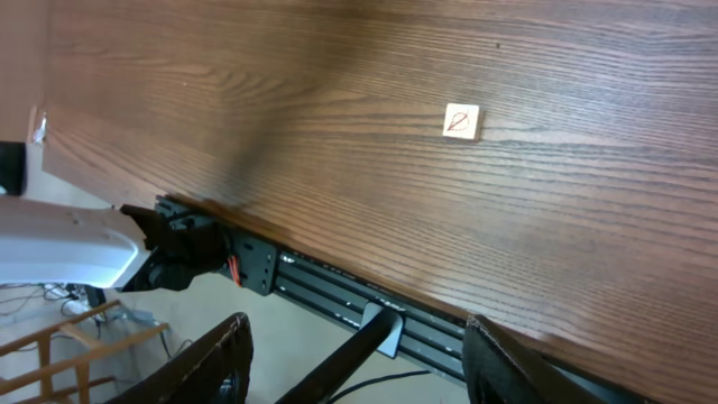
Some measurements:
Looking at the picture, what's the actual width of the red-marked block? A rough figure will do.
Answer: 3 centimeters
please estimate depth for the red-marked block
A rough figure will do.
Answer: 34 centimeters
